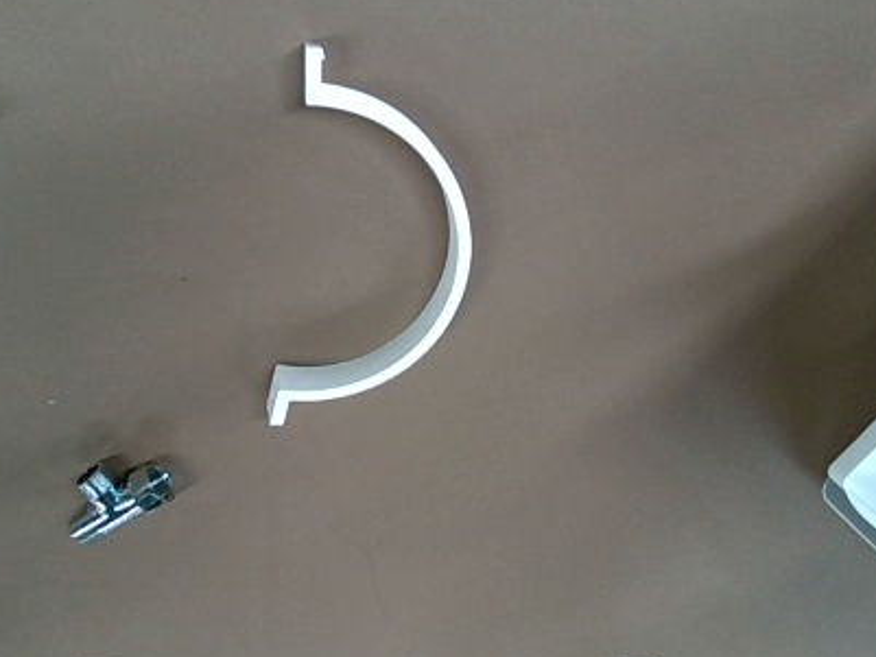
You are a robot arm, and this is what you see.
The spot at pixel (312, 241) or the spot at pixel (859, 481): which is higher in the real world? spot at pixel (859, 481)
